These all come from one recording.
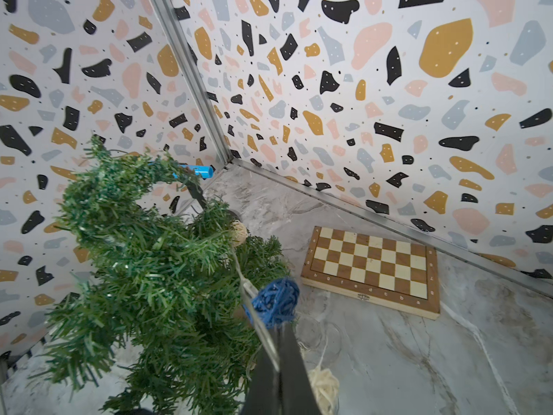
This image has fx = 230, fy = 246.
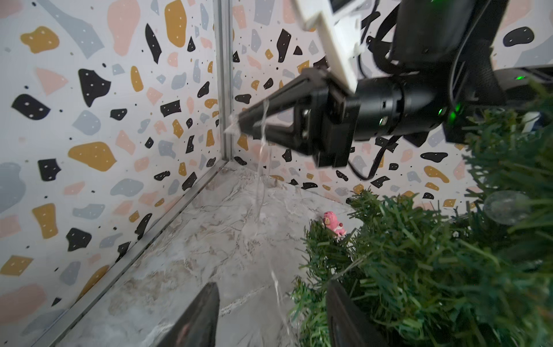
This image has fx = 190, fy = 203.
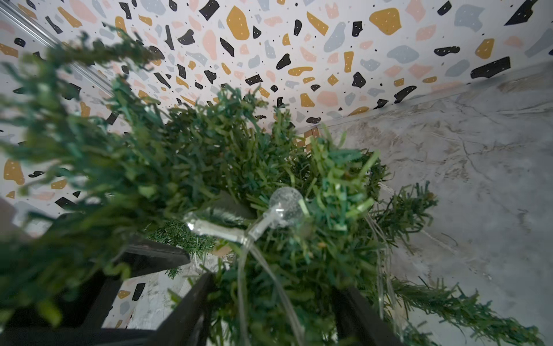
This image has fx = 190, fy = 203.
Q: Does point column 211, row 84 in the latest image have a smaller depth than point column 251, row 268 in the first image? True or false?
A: false
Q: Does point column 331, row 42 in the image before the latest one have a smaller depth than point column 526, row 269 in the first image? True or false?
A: true
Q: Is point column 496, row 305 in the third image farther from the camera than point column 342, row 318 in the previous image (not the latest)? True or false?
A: true
